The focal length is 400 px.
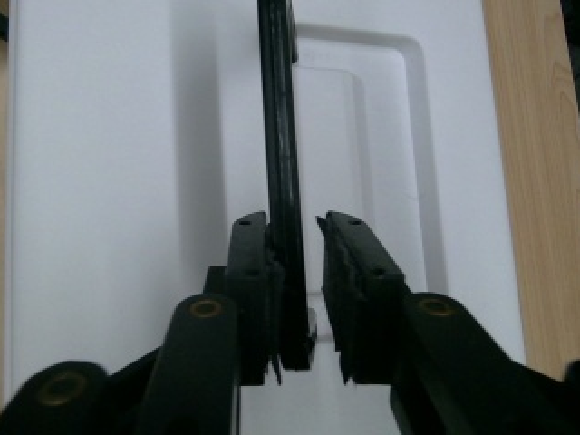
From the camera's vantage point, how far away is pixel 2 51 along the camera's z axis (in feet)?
0.79

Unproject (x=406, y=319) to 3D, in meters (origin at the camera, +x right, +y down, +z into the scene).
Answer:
(0.020, 0.018, 0.071)

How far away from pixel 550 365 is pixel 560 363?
0.01 meters

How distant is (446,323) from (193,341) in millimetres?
43

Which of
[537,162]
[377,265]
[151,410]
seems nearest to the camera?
[151,410]

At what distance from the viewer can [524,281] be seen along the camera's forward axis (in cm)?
35.5

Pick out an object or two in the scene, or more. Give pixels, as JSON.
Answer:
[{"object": "lid", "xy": [115, 182]}]

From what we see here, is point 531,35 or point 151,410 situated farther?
point 531,35

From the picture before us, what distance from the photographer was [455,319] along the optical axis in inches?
2.75

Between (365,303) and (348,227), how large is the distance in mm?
24

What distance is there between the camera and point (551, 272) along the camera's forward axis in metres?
0.37

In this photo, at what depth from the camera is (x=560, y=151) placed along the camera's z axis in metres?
0.39

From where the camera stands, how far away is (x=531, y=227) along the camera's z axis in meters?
0.36

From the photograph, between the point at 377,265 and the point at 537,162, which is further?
the point at 537,162

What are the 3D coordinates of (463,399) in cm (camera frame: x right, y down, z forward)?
(2.3, 2.4, 5.4)

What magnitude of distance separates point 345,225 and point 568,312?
1.207ft

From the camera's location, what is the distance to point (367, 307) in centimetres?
7.6

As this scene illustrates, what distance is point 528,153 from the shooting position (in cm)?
37.1
